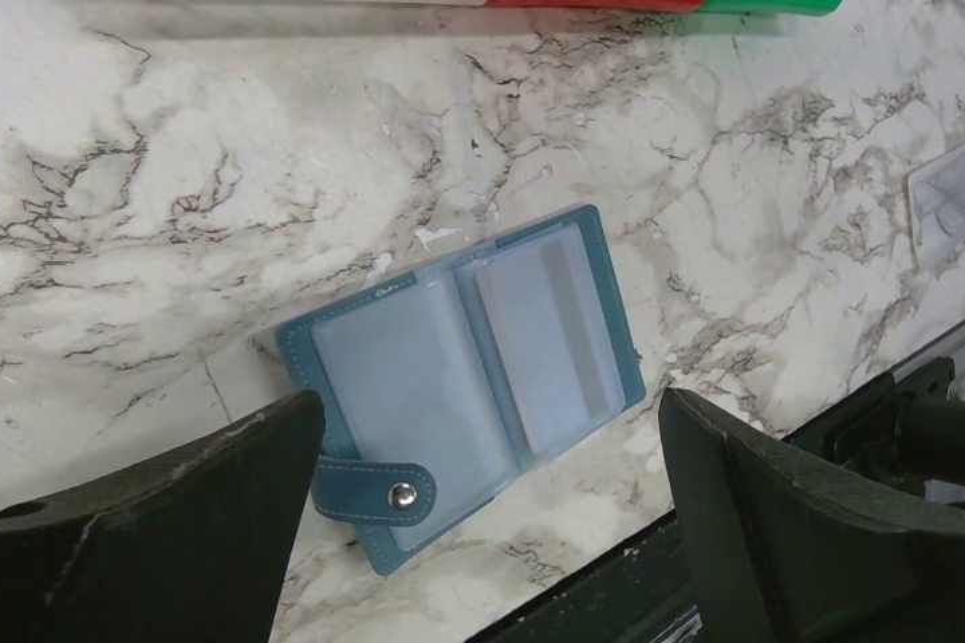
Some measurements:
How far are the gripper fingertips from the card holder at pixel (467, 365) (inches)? approximately 3.5 inches
